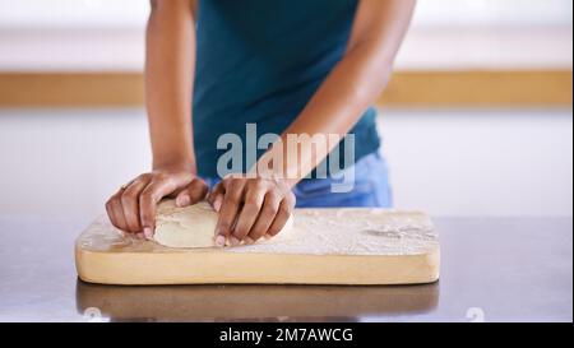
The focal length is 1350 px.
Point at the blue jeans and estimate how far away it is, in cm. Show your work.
Pixel: (357, 195)
Opposite edges: (209, 186), (388, 184)
Size in pixels = √((388 - 209)² + (186 - 184)²) = 179 px
True size ≈ 26.7 cm
Depth = focal length · true size / size in pixels = 1350 · 26.7 / 179 = 201.4 cm
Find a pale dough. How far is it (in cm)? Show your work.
Pixel: (191, 226)
Opposite edges: (156, 223), (290, 230)
Size in pixels = √((290 - 156)² + (230 - 223)²) = 134 px
True size ≈ 15.5 cm
Depth = focal length · true size / size in pixels = 1350 · 15.5 / 134 = 156.2 cm
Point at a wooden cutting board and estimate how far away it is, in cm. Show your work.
Pixel: (277, 261)
Opposite edges: (75, 261), (438, 246)
Size in pixels = √((438 - 75)² + (261 - 246)²) = 363 px
True size ≈ 41.2 cm
Depth = focal length · true size / size in pixels = 1350 · 41.2 / 363 = 153.2 cm
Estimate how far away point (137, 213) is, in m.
1.569
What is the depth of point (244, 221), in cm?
153.7
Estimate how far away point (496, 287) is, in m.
1.537
